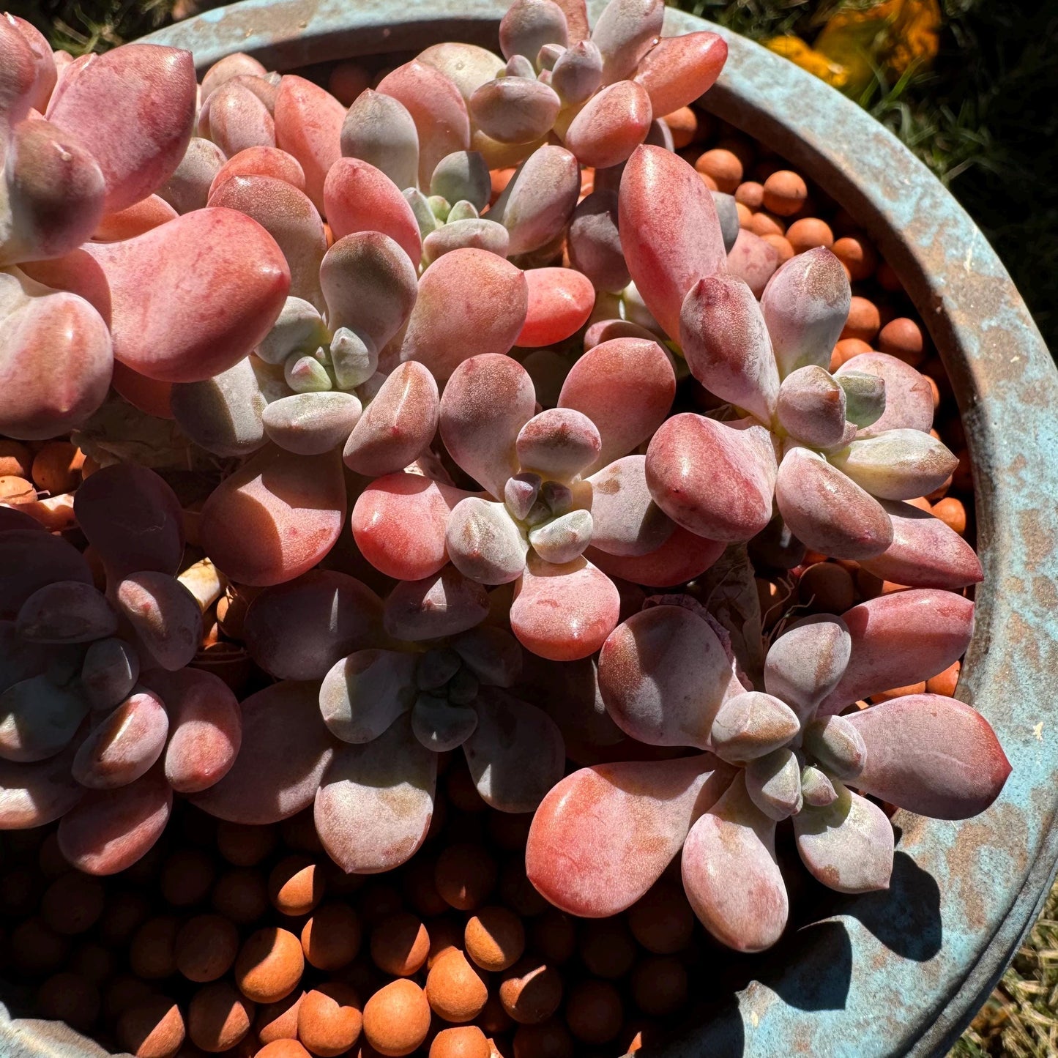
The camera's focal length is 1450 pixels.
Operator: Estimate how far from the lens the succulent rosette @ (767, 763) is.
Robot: 7.1 inches.
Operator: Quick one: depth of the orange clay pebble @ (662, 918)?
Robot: 8.1 inches.
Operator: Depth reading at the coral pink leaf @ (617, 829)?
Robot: 7.2 inches.
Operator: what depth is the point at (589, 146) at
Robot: 8.0 inches.
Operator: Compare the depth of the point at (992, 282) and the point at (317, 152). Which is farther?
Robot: The point at (992, 282).
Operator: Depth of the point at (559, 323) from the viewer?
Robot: 7.8 inches.
